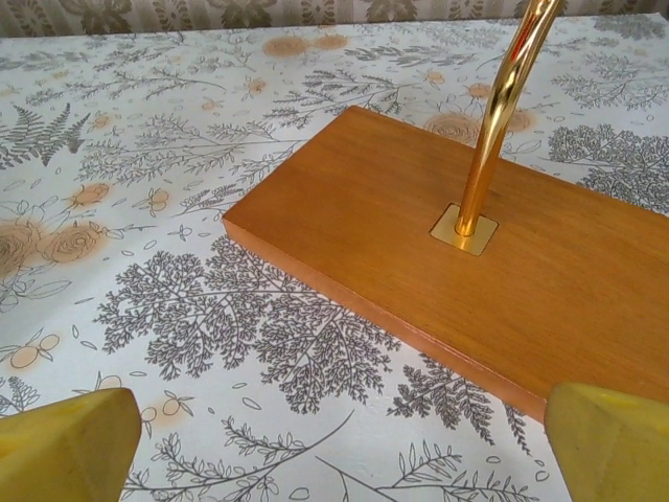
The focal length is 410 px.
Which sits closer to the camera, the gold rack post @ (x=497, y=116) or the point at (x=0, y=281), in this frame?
gold rack post @ (x=497, y=116)

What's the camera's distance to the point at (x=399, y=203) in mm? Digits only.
210

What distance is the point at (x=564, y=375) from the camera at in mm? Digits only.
152

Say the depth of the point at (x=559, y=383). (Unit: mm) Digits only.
88

